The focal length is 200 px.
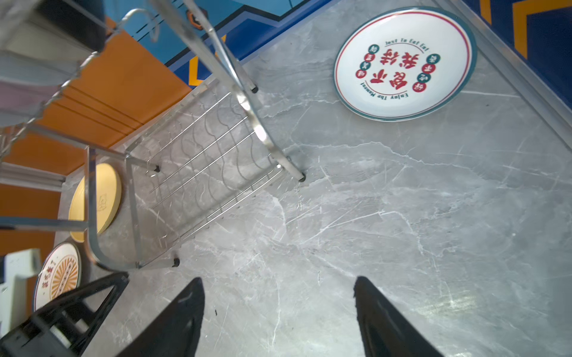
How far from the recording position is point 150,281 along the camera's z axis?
0.431 metres

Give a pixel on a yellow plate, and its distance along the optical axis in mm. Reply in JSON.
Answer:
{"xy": [102, 197], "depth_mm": 566}

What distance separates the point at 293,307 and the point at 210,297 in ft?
0.528

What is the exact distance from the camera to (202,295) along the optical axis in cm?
9.4

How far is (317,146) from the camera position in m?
0.364

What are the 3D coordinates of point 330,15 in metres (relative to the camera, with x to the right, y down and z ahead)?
(0.110, -0.314, 0.428)

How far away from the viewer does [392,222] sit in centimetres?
29.0

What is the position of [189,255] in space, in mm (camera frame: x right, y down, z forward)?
(-184, 158, 411)

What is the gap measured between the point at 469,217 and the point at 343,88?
25.4 centimetres

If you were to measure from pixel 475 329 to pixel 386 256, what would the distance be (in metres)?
0.109

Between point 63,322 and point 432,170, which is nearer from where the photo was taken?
point 63,322

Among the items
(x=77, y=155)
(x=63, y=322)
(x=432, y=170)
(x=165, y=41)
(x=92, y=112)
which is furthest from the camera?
(x=77, y=155)

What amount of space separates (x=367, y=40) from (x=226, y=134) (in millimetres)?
329

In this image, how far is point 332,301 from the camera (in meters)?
0.294

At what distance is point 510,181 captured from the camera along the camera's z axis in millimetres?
253

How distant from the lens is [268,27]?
0.479 metres

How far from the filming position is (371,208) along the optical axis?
305mm

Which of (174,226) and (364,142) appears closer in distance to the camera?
(364,142)

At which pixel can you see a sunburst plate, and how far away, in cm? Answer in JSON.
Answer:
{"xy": [59, 275], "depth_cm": 55.0}
